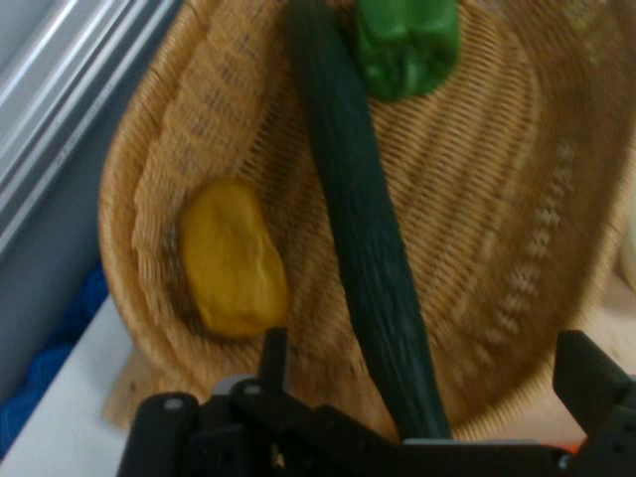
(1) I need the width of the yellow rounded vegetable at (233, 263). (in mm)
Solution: 49 millimeters.
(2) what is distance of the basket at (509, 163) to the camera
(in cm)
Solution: 37.5 centimeters.
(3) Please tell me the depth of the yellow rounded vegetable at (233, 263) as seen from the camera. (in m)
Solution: 0.321 meters.
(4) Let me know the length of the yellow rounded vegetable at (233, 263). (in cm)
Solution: 8.6 centimeters.
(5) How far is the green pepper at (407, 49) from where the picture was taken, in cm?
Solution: 36.0 centimeters.
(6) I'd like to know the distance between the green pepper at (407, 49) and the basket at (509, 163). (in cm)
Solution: 9.4 centimeters.
